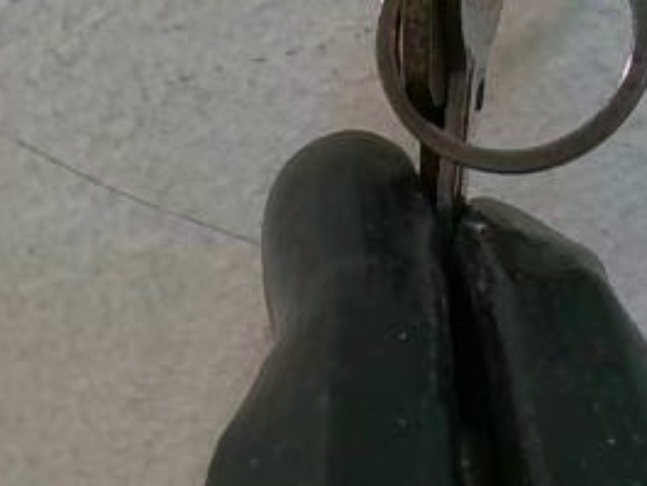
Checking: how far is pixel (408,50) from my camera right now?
It's 10.3 centimetres away.
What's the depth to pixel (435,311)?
It's roughly 7.7 centimetres from the lens.
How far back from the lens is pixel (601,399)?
Around 6.6 centimetres.
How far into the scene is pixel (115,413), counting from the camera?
Approximately 17.1 centimetres.
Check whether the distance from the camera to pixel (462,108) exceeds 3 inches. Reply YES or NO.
YES
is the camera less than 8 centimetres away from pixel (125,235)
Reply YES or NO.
NO
